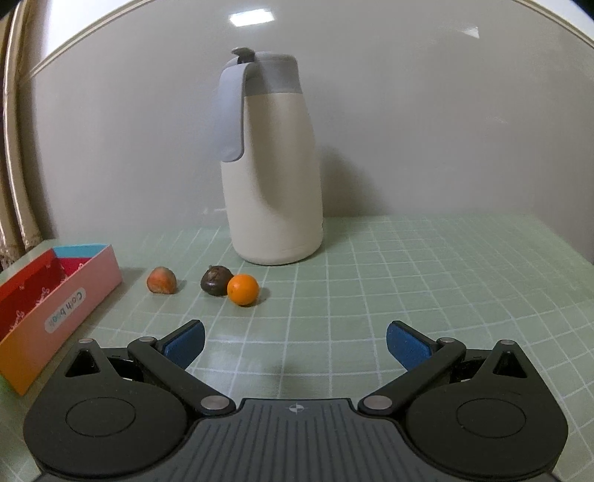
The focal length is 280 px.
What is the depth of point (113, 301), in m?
0.294
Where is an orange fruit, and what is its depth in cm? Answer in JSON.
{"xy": [242, 288], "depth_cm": 26.4}
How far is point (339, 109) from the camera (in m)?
0.429
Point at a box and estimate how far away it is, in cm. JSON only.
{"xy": [73, 288], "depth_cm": 24.1}
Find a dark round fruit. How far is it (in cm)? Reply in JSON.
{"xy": [215, 280], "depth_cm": 29.2}
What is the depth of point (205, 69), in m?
0.412
